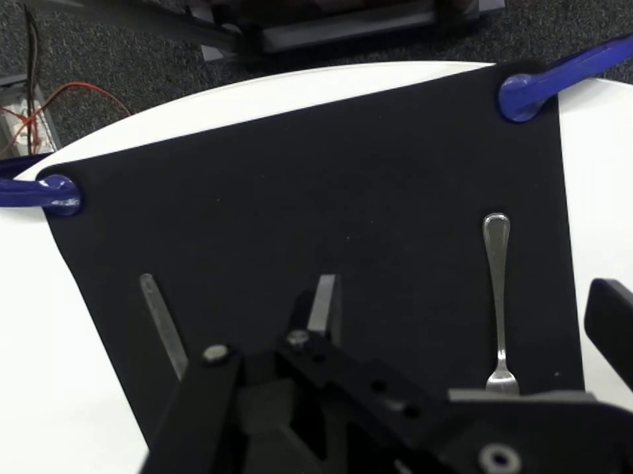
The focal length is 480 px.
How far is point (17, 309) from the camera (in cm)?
38.2
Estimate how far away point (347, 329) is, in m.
0.361
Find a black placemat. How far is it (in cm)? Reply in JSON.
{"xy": [349, 186], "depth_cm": 32.7}
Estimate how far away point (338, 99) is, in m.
0.313
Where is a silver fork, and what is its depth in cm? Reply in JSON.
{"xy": [502, 382], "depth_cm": 36.3}
